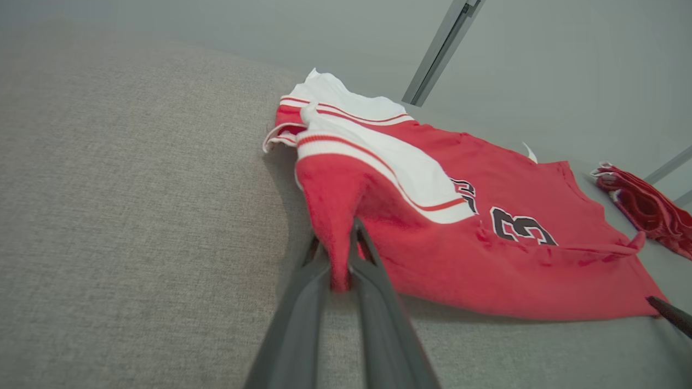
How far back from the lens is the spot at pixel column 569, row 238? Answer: It's roughly 10.8 inches from the lens.
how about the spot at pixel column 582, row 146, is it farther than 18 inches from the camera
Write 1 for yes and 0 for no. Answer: 1
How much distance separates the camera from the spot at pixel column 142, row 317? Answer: It's roughly 5.1 inches from the lens.
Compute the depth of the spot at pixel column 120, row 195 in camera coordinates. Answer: About 6.4 inches.
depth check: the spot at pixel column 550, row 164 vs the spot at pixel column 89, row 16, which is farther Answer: The spot at pixel column 89, row 16, I'd say.
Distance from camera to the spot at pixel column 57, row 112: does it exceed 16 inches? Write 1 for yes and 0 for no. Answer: 0
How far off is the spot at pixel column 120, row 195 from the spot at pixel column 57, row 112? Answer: Somewhere around 4.2 inches.
